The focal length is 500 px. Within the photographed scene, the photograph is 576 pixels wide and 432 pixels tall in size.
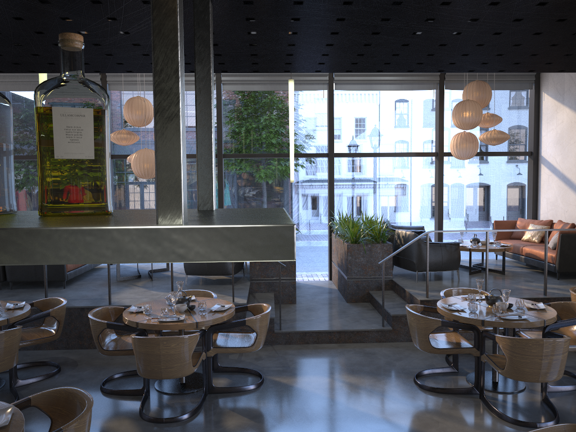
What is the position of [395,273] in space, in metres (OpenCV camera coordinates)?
(1.73, 0.93, 8.06)

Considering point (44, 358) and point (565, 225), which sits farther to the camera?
point (565, 225)

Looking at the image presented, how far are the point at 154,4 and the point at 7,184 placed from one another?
1.41 ft

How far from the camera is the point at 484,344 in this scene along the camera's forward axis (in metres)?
4.50

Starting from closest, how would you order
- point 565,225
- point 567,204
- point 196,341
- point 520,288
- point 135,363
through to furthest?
point 196,341 → point 135,363 → point 520,288 → point 565,225 → point 567,204

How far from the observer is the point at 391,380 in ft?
16.5

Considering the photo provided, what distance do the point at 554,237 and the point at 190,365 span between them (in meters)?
6.27

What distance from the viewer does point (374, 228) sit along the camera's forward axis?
7748 mm

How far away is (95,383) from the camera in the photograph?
504 cm

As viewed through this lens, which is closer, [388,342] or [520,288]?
[388,342]

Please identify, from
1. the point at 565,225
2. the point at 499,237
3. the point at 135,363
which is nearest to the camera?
the point at 135,363

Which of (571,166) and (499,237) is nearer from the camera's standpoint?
(571,166)

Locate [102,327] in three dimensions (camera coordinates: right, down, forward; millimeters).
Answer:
(-1743, 1050, 4691)

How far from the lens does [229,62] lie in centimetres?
130

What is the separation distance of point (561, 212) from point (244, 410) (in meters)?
6.96

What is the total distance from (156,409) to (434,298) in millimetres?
3606

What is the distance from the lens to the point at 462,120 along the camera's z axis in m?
7.83

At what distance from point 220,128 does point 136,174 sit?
6.67 feet

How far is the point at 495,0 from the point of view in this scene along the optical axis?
0.88 metres

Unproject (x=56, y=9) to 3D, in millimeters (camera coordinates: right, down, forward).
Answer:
(-418, -373, 901)

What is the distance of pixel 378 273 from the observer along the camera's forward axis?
760 centimetres

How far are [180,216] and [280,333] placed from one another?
5.82 m

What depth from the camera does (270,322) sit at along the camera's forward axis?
6.18m
